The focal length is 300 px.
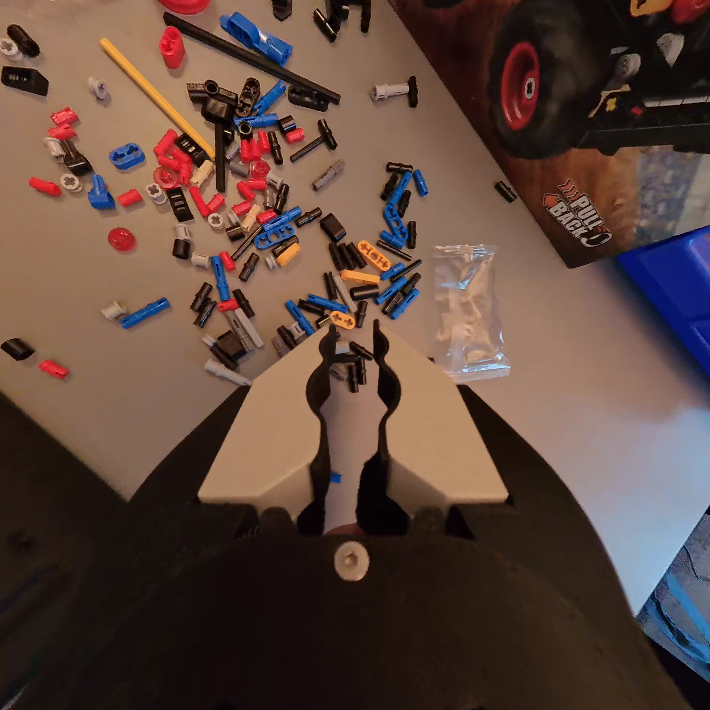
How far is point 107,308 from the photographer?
0.143 metres

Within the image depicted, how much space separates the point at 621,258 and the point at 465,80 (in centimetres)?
16.5

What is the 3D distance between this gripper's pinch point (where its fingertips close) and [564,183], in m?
0.157

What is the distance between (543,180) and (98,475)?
0.990ft

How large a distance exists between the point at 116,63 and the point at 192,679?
0.794 ft

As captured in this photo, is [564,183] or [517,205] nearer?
[564,183]

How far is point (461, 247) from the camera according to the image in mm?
188

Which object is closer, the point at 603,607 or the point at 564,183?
the point at 603,607

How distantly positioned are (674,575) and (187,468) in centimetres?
193.0

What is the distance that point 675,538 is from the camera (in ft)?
0.779

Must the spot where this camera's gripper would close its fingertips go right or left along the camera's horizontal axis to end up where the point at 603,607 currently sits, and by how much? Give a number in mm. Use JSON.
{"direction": "right", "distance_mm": 39}

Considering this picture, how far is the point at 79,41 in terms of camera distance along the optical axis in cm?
14.7

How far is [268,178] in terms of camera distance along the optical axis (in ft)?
0.535

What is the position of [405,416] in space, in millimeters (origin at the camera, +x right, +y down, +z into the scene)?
(14, 17, 83)

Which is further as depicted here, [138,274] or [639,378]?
[639,378]

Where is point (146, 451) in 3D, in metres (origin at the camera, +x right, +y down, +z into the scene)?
(-0.107, 0.049, 0.153)

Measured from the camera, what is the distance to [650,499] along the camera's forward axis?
232mm

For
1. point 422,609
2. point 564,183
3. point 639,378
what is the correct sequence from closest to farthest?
1. point 422,609
2. point 564,183
3. point 639,378

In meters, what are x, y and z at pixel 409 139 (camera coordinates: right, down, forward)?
(0.034, -0.137, 0.189)

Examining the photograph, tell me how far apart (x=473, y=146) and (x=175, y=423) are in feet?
0.822

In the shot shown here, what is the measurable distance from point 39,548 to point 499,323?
0.253m

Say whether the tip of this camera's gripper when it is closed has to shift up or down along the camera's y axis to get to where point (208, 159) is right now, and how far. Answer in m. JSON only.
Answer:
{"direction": "up", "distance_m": 0.090}

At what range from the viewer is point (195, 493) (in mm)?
63

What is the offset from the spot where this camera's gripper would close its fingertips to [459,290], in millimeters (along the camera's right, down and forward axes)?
(65, -25, 35)

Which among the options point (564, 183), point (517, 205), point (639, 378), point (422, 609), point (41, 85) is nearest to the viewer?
point (422, 609)

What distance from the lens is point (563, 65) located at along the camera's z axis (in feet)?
0.476

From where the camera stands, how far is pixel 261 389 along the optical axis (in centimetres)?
9.1
